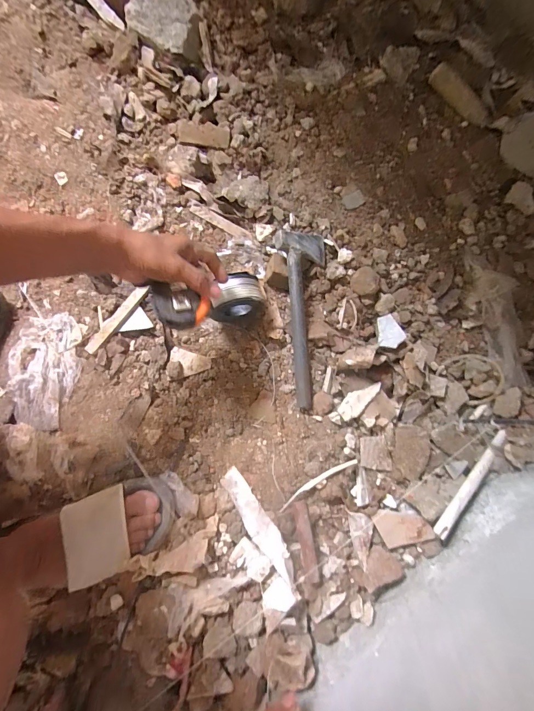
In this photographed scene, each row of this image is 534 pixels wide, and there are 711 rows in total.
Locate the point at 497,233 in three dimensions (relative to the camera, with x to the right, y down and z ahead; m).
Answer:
(0.389, -0.207, 0.552)

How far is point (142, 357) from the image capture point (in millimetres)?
518

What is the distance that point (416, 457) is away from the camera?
505 mm

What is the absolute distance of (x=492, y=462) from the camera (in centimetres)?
51.6

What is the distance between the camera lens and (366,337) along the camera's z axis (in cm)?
54.7

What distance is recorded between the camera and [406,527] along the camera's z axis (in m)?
0.483

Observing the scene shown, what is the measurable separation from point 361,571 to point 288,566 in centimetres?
11.3

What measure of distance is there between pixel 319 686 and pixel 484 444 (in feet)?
1.384

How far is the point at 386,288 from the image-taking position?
54.9 centimetres

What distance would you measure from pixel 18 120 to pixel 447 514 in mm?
977

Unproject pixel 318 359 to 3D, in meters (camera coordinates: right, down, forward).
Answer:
(0.083, 0.007, 0.526)

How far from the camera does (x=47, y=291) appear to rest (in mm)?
533

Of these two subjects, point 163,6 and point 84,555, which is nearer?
point 84,555

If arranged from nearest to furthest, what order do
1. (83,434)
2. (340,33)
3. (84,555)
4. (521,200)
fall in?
(84,555), (83,434), (521,200), (340,33)

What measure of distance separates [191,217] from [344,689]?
707 millimetres

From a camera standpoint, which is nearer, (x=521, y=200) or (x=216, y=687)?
(x=216, y=687)

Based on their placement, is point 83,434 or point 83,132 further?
point 83,132

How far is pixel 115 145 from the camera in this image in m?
0.578

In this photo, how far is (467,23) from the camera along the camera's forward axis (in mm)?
628

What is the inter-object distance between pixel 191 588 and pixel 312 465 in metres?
0.233

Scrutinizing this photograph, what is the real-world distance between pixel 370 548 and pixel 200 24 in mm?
960

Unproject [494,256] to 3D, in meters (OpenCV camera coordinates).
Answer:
(0.379, -0.166, 0.545)

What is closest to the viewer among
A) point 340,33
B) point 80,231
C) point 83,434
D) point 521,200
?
point 80,231
